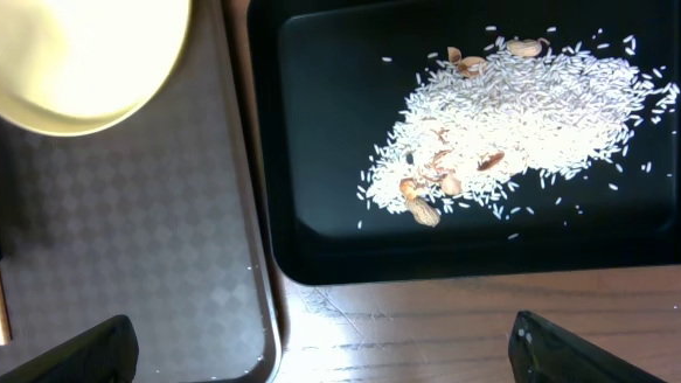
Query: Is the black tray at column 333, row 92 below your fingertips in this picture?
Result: No.
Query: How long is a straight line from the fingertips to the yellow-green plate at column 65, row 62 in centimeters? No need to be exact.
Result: 29 cm.
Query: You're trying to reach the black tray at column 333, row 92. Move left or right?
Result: Right.
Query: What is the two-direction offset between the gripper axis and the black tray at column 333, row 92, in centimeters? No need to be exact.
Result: Right by 1 cm, then up by 4 cm.
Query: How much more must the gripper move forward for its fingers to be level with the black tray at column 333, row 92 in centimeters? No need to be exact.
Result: 20 cm.
